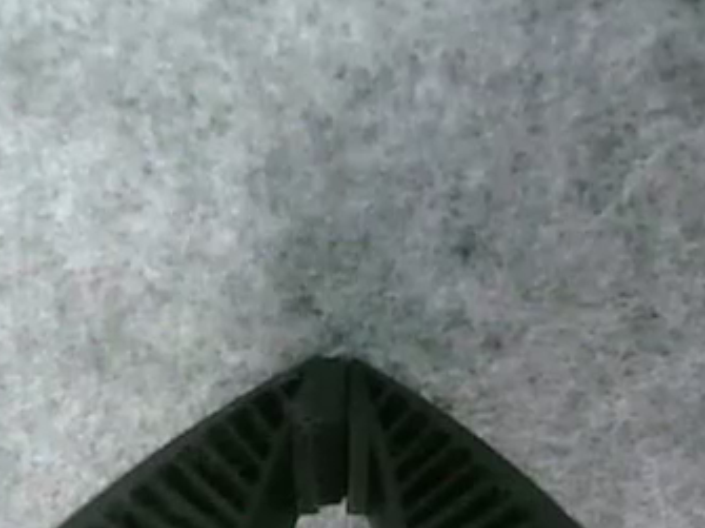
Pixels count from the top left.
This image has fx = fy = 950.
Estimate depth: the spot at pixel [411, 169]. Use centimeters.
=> 10.9 cm
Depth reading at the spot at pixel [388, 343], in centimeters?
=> 11.6 cm
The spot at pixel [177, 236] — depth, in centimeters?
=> 11.2 cm
